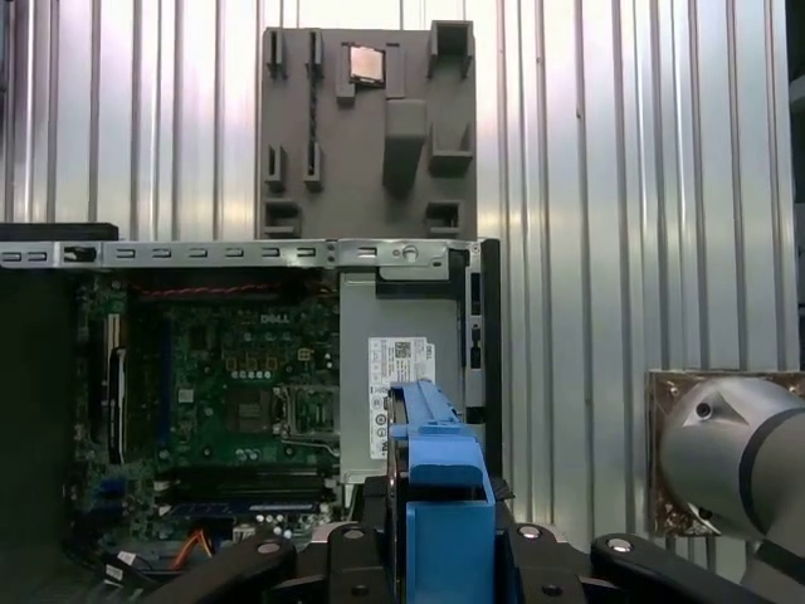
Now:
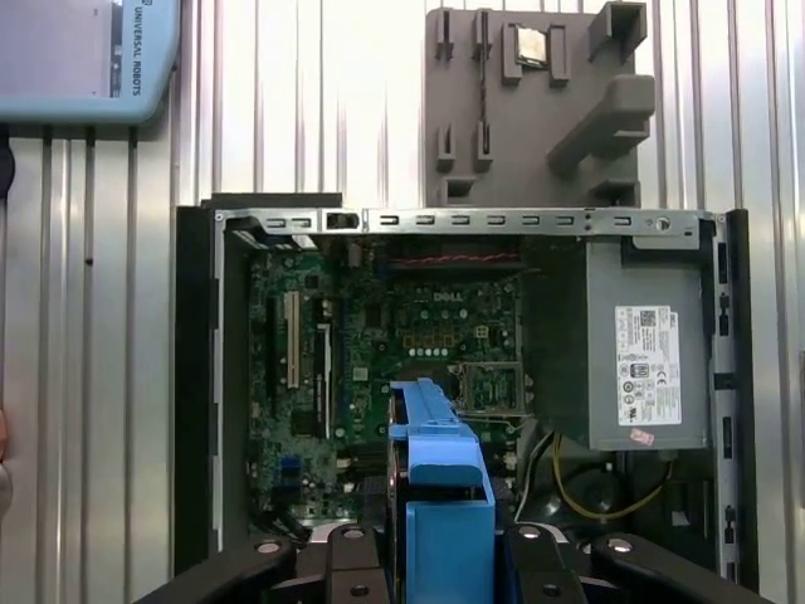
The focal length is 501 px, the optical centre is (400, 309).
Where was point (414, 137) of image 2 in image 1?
[249, 157]
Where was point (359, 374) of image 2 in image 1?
[184, 396]
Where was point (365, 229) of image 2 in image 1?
[101, 263]
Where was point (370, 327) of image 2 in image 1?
[195, 349]
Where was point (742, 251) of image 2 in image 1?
[494, 281]
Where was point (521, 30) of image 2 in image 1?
[354, 49]
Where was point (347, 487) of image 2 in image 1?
[162, 510]
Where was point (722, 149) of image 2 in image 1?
[567, 165]
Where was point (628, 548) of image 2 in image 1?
on the gripper
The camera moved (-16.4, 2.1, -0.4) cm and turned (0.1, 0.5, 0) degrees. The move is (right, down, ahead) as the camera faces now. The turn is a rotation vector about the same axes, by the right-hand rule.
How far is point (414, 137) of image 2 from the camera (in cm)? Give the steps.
In image 1: (249, 157)
Lens distortion: small
With the camera's turn undone = (249, 157) rotated by (-0.1, -0.5, 0) degrees = (244, 158)
Shift in x = 244 - 414 = -170 px
Pixels from centre = 244 - 400 = -156 px
Depth = (focal length · move right - pixels from centre · move ahead) / shift = (501 · (-16.4) - (-156) · (-0.4)) / (-170) = (-8216.4 - 62.4) / (-170) = -8278.8 / (-170) = 48.7 cm
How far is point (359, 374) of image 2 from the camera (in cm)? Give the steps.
In image 1: (184, 396)
Lens distortion: small
With the camera's turn undone = (184, 396) rotated by (-0.1, -0.5, 0) degrees = (179, 397)
Shift in x = 179 - 359 = -180 px
Pixels from centre = 179 - 400 = -221 px
Depth = (focal length · move right - pixels from centre · move ahead) / shift = (501 · (-16.4) - (-221) · (-0.4)) / (-180) = (-8216.4 - 88.4) / (-180) = -8304.8 / (-180) = 46.1 cm
